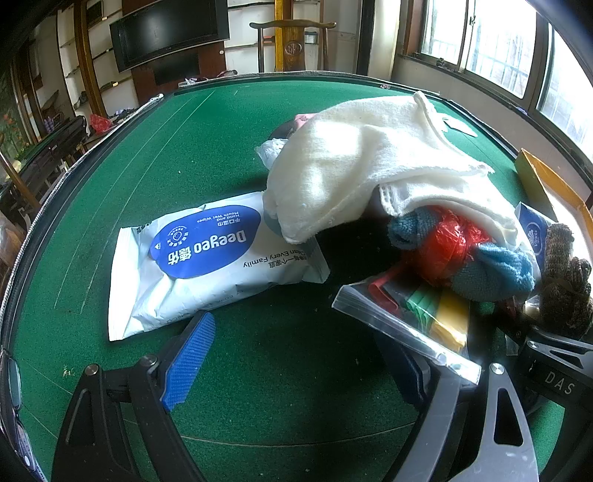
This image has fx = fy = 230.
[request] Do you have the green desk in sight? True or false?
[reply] True
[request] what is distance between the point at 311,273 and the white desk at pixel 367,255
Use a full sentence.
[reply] I can't tell, because I don't see any white desk.
